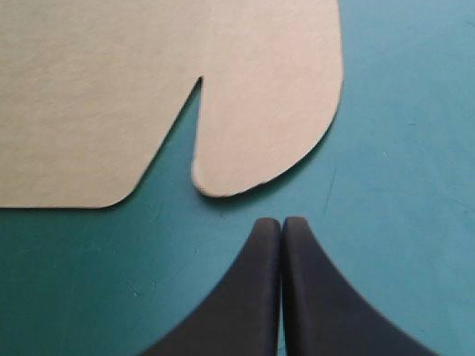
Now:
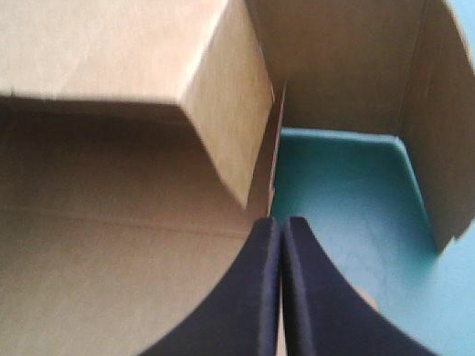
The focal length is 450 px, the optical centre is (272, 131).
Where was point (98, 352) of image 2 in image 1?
out of view
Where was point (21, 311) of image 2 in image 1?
out of view
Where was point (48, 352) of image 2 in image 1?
out of view
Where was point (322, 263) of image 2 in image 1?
on the gripper
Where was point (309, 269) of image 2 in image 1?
on the gripper
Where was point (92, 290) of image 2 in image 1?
out of view
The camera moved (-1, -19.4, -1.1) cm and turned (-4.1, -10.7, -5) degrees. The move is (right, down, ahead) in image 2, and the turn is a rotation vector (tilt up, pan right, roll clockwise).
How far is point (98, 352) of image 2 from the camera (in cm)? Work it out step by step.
In image 1: out of view, so can't triangulate
Depth ≈ 32.7 cm
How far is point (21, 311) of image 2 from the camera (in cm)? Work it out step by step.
In image 1: out of view, so can't triangulate
Depth ≈ 34.7 cm
